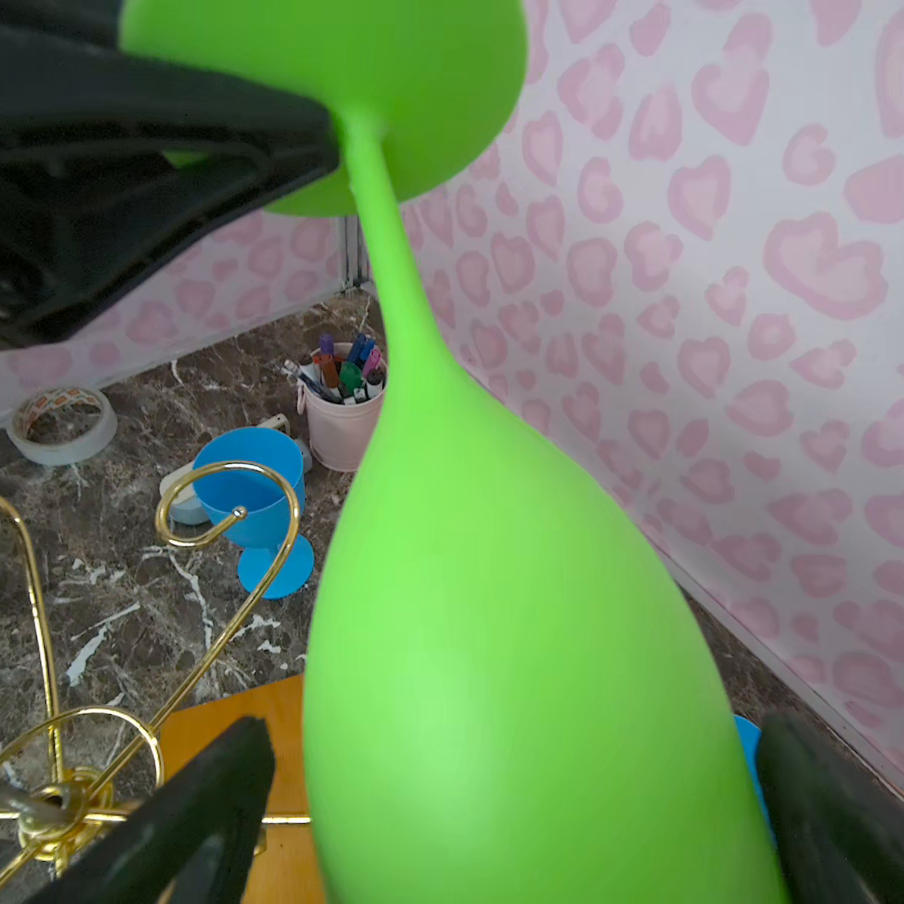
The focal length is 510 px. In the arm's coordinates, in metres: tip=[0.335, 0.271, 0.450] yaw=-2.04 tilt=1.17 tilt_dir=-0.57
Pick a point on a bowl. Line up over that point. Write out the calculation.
Bowl: pixel (498, 627)
Spot straight below the gripper: (513, 742)
Offset right in the picture ≈ -0.012 m
Offset up in the picture ≈ 0.005 m
Picture right, in the arm's axes = (cos(yaw), sin(yaw)) = (cos(-2.04), sin(-2.04)) = (-0.452, -0.892)
Picture up, in the arm's axes = (-sin(yaw), cos(yaw)) = (0.892, -0.452)
Move = offset right · picture right + offset up · picture up = -0.012 · (-0.452, -0.892) + 0.005 · (0.892, -0.452) = (0.010, 0.008) m
New position = tip + move = (0.335, 0.271) + (0.010, 0.008) = (0.345, 0.279) m
Distance to move = √(0.010² + 0.008²) = 0.013 m
Lined up already (within 0.02 m)? 0.013 < 0.02, so yes
